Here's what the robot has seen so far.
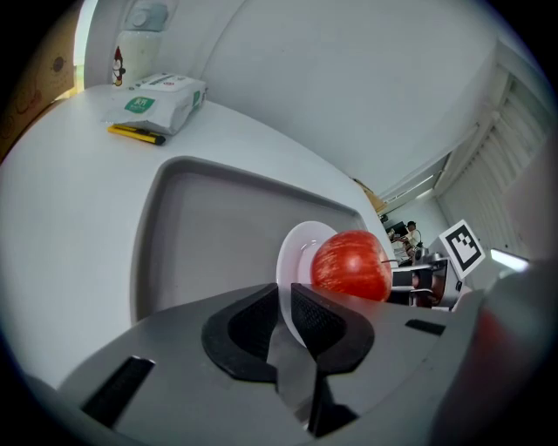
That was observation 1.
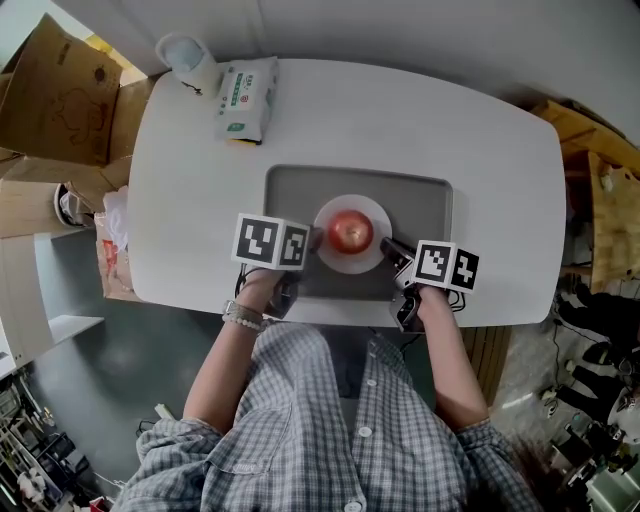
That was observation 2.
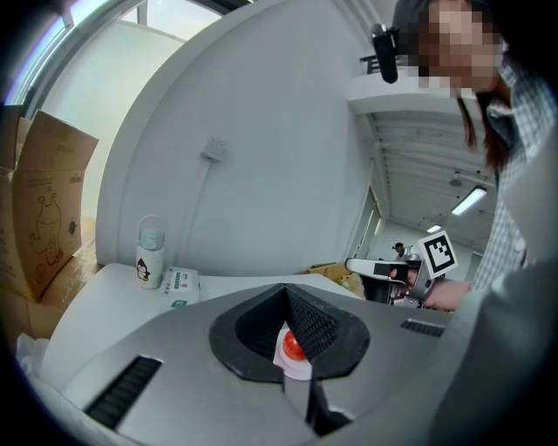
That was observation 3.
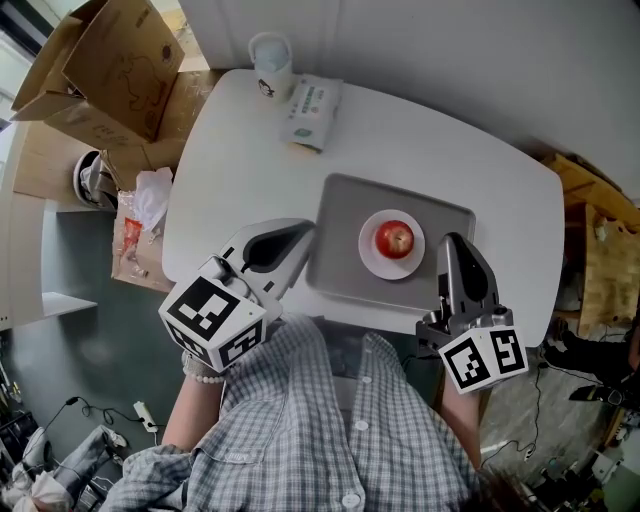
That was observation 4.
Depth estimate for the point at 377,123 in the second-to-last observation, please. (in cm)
118.3cm.
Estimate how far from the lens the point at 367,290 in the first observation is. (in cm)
9.8cm.
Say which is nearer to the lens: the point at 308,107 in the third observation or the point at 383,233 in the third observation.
The point at 308,107 in the third observation.
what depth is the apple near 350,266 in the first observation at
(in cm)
10.5cm.
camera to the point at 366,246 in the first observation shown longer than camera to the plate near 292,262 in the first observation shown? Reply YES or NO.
NO.
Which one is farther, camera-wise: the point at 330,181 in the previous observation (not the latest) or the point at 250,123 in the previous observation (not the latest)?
The point at 330,181 in the previous observation (not the latest).
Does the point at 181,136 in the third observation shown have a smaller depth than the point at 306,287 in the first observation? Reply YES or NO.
NO.
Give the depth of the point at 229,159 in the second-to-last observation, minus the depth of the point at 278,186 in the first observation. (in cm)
34.1cm.
